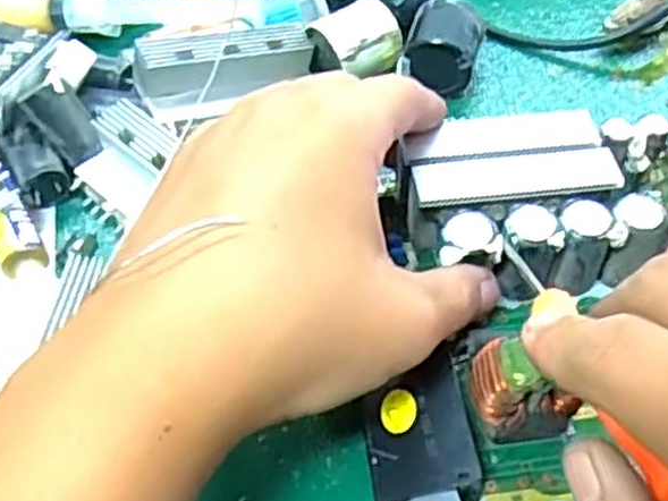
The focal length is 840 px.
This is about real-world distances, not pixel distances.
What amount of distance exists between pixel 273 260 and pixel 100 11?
0.22 meters

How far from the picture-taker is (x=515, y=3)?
1.331ft

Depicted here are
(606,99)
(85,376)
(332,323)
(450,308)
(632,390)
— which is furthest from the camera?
(606,99)

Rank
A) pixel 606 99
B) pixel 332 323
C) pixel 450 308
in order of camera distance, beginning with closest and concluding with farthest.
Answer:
1. pixel 332 323
2. pixel 450 308
3. pixel 606 99

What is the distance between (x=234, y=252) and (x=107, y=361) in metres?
0.04

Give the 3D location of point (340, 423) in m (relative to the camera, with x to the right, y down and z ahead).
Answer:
(0.002, 0.054, 0.260)

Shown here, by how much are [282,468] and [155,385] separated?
8.9cm

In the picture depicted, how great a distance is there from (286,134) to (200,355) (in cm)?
6.6

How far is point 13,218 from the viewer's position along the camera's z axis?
294 mm

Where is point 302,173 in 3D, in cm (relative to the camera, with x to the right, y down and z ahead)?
(-0.8, -1.9, 20.8)

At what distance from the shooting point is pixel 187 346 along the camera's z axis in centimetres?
17.8

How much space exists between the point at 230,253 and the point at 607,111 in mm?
223

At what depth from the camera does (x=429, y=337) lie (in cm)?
21.5

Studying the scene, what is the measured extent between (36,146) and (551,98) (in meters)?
0.21

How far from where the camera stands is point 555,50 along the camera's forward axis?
15.07 inches

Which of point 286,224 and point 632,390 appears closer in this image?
point 632,390

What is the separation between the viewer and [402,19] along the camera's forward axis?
361 mm

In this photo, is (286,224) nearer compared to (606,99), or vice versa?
(286,224)

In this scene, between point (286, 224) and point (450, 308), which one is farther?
point (450, 308)

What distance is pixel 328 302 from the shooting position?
198 millimetres

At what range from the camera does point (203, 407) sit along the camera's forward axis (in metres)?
0.18

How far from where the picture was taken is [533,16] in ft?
1.31

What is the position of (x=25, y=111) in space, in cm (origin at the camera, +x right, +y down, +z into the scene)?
(-11.5, -5.2, 32.0)
